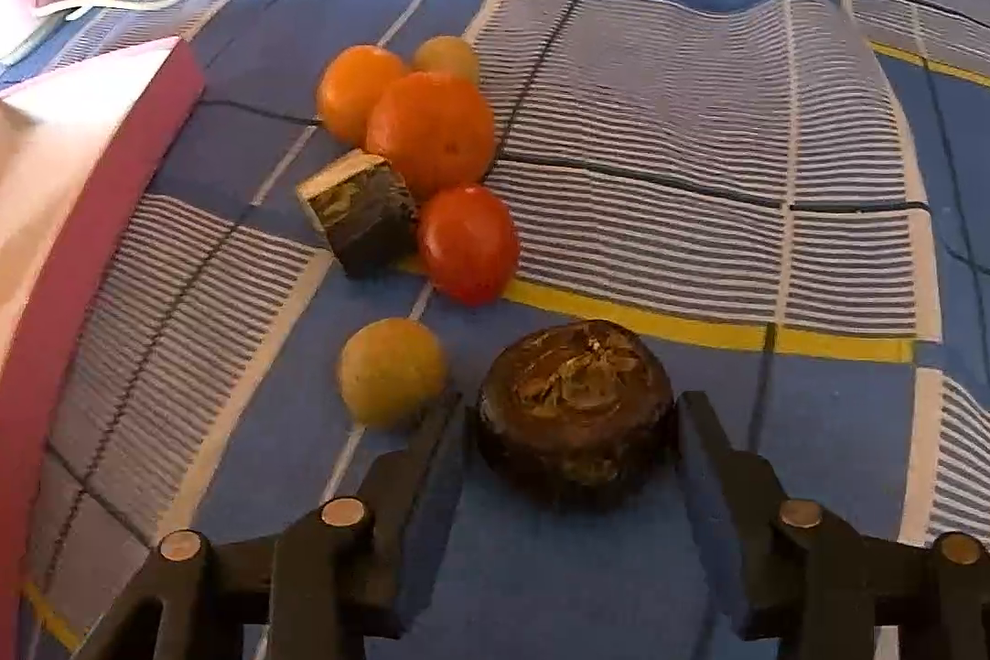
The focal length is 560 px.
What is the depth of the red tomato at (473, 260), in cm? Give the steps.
Real span ≈ 3.0 cm
Edge pixels: (450, 189), (487, 301)
Span in the image = √((487 - 450)² + (301 - 189)²) = 118 px
Depth = focal length × real span / span in the image = 560 × 3.0 / 118 = 14.2 cm
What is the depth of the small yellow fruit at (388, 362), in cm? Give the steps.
Real span ≈ 2.4 cm
Edge pixels: (375, 321), (407, 420)
Span in the image = √((407 - 375)² + (420 - 321)²) = 104 px
Depth = focal length × real span / span in the image = 560 × 2.4 / 104 = 12.9 cm
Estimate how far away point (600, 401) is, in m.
0.109
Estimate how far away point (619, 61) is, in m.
0.204
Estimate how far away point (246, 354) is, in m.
0.141
